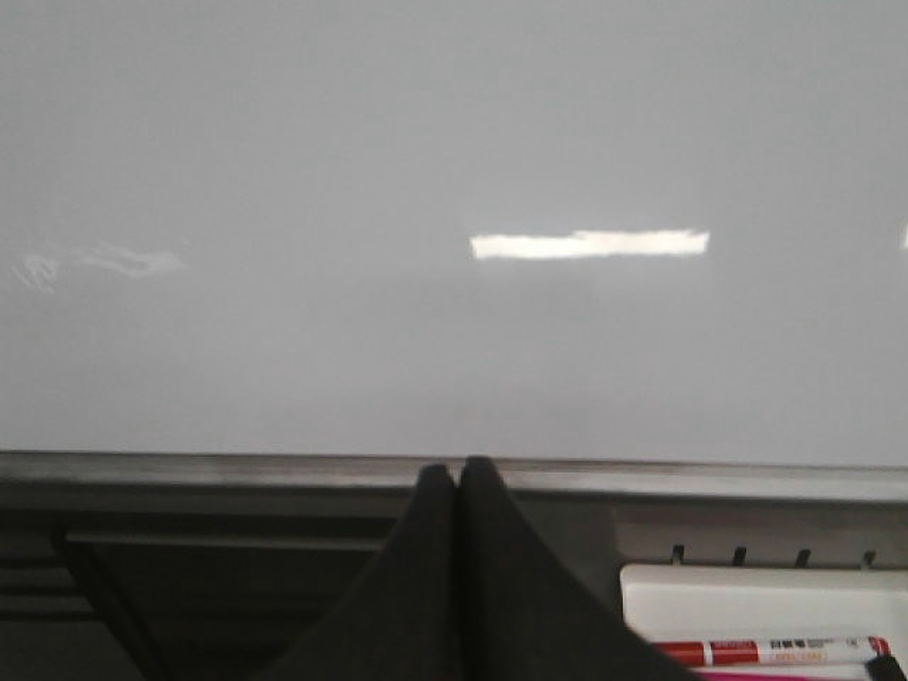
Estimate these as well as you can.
What is the depth gap between the gripper fingertips and the white tray at [766, 603], along the approach direction only? In inches, please. Leave out the unit.

10.6

What is the depth gap between the gripper fingertips and the red marker at [773, 651], along the approach direction only? In inches, please. Leave out the unit.

9.4

Which side would I find the white tray at [766, 603] on relative to my fingers, left or right?

right

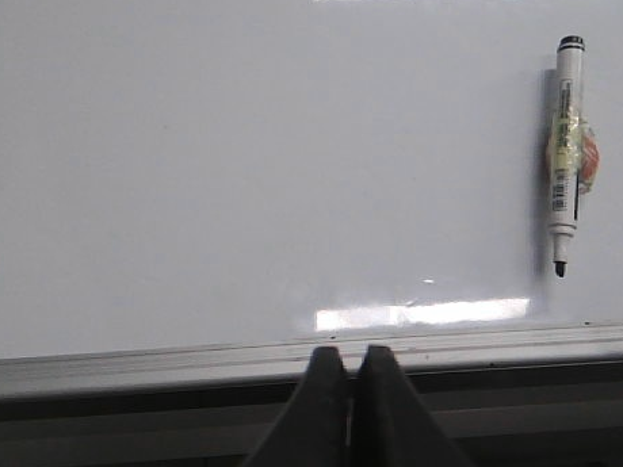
What is the depth gap between the gripper fingertips and the whiteboard at [188, 176], along the approach direction only? In inches, please. Leave out the unit.

9.5

Which side would I find the whiteboard at [188, 176] on relative to my fingers, left or right?

left

